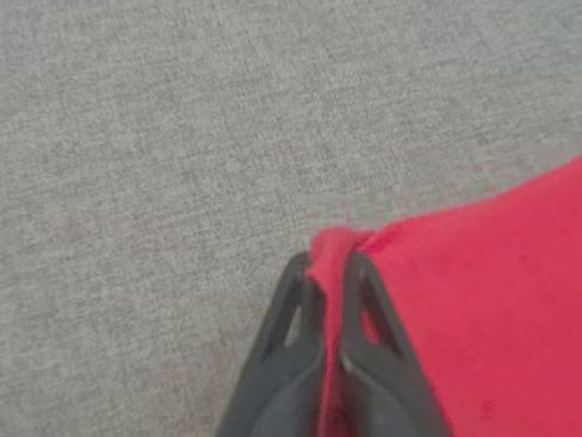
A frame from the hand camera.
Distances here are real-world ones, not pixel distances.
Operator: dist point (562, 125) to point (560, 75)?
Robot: 1.6 cm
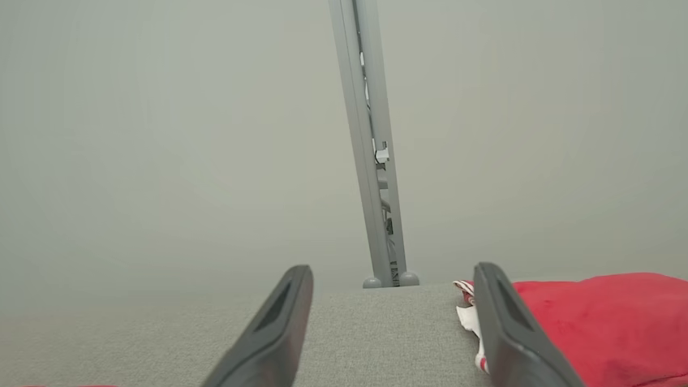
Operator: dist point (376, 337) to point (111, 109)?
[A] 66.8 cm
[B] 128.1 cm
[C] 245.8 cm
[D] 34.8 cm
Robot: [A] 66.8 cm
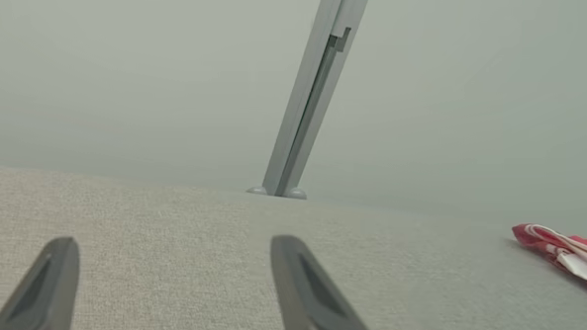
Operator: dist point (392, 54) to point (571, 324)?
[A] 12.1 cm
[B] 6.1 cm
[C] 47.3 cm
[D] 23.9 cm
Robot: [C] 47.3 cm
